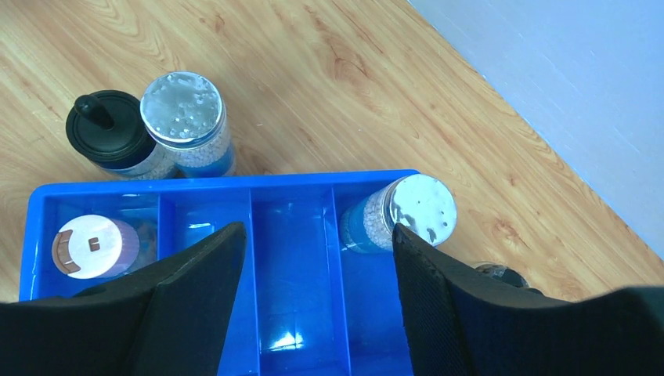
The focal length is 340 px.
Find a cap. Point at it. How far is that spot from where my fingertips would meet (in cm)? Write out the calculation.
Where the fingertips would meet: pixel (315, 230), depth ≈ 14.9 cm
Cap: pixel (95, 242), depth ≈ 24.5 cm
Ahead = object depth - fingertip depth = 24.5 - 14.9 = 9.6 cm
Right of the fingertips ≈ -16.5 cm
Down from the fingertips ≈ 2.2 cm
Distance = sqrt(ahead^2 + right^2 + down^2) = sqrt(9.6^2 + (-16.5)^2 + 2.2^2) = 19.2 cm
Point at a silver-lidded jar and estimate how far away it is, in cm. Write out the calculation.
Location: (183, 106)
Edge pixels: (150, 134), (226, 118)
Span in the image = sqrt((226 - 150)^2 + (134 - 118)^2) = 78 px
True span ≈ 5.3 cm
Distance from the camera = focal length * true span / span in the image = 340 * 5.3 / 78 = 23.1 cm
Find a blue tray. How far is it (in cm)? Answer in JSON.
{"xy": [316, 325], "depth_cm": 36.8}
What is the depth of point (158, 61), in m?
0.40
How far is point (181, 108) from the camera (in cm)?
24.3
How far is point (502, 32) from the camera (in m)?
0.42
